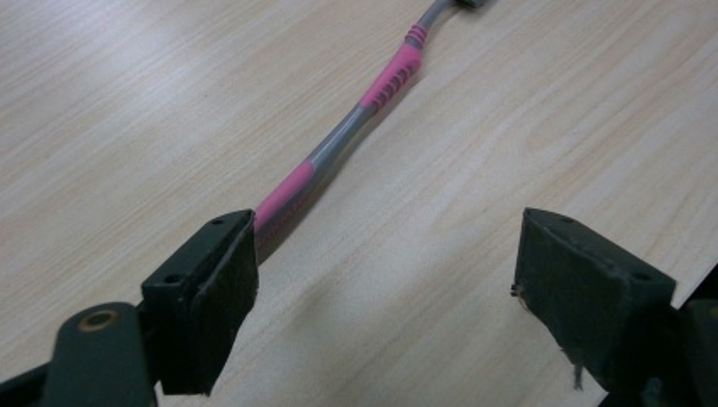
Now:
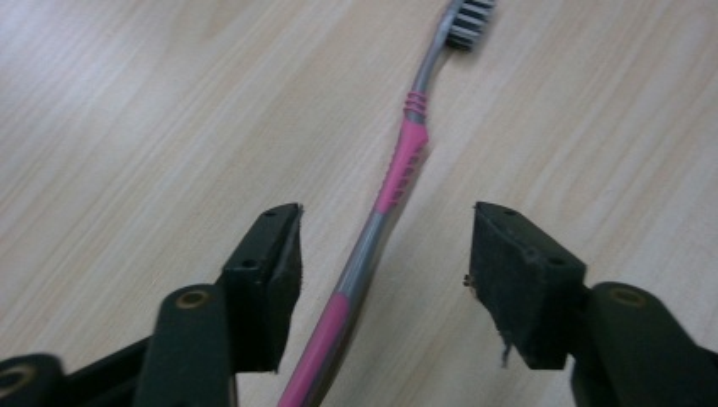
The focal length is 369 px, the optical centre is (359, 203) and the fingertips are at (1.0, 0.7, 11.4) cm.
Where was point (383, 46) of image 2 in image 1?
out of view
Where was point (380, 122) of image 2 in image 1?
[383, 50]
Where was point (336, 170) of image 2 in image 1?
[334, 79]
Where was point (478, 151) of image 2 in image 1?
[463, 84]
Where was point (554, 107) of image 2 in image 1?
[540, 60]
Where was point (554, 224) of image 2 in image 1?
[518, 149]
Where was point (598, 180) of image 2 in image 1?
[567, 121]
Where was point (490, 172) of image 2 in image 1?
[470, 102]
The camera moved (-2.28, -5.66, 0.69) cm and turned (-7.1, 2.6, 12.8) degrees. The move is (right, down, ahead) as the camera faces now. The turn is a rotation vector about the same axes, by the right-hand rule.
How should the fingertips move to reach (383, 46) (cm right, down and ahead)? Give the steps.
In image 1: out of view, so can't triangulate
Estimated depth ≈ 16.1 cm
Right of the camera = (x - centre x) · depth / focal length = (383 - 359) · 16.1 / 369 = 1.0 cm
Down from the camera = (y - centre y) · depth / focal length = (46 - 203) · 16.1 / 369 = -6.9 cm
Offset = (right, down, depth) - fingertips = (1.0, -6.9, 16.1) - (1.0, 0.7, 11.4) = (0.0, -7.6, 4.7) cm
Between the fingers? no
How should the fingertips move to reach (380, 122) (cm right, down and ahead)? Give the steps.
In image 1: (383, 50)
Lens distortion: small
Without the rotation = (383, 50) rotated by (7.1, -2.6, -12.8) degrees = (325, -6)
Disparity in y = -6 - 122 = -128 px
Pixels from centre = -6 - 203 = -209 px
Depth = (focal length · move down - pixels from centre · move ahead) / disparity = (369 · (-5.66) - (-209) · 0.69) / (-128) = (-2088.54 - (-144.21)) / (-128) = -1944.33 / (-128) = 15.2 cm
Right of the camera = (x - centre x) · depth / focal length = (380 - 359) · 15.2 / 369 = 0.9 cm
Down from the camera = (y - centre y) · depth / focal length = (122 - 203) · 15.2 / 369 = -3.3 cm
Offset = (right, down, depth) - fingertips = (0.9, -3.3, 15.2) - (1.0, 0.7, 11.4) = (-0.1, -4.0, 3.8) cm
Between the fingers? no
